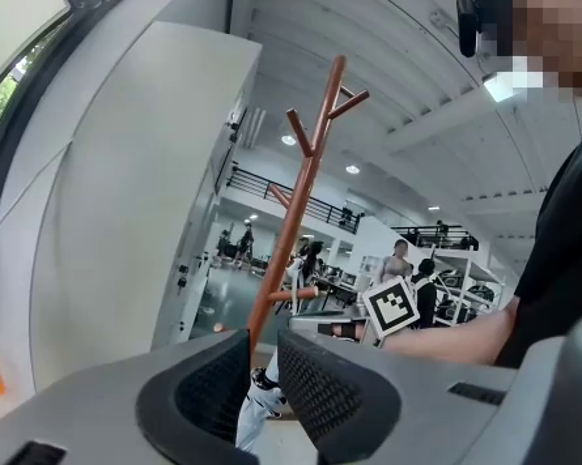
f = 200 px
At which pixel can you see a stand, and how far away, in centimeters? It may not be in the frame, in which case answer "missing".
<301, 203>, 38.2 cm
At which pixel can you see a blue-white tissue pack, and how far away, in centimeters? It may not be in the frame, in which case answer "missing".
missing
